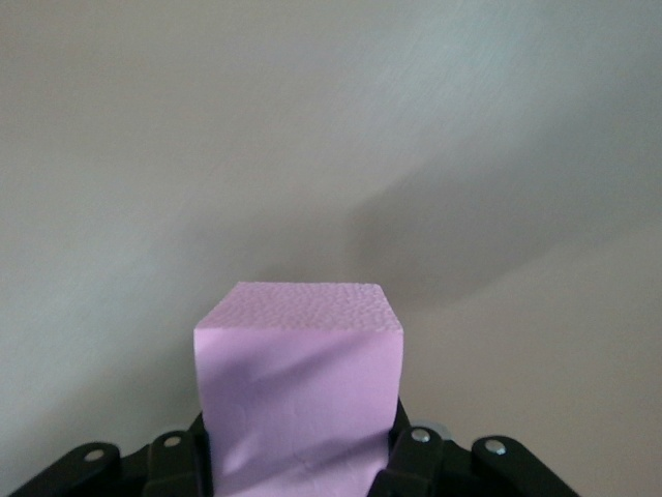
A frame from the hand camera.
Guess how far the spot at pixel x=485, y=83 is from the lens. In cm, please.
23.2 centimeters or so.

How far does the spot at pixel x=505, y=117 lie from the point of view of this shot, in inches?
Close to 9.2 inches.

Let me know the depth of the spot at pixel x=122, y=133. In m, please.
That's 0.242 meters.

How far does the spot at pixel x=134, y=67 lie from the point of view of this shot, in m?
It's about 0.234 meters away.

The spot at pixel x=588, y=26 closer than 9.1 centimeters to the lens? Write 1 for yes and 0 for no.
0

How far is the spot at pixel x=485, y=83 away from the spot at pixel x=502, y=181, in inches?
Just about 2.3 inches.

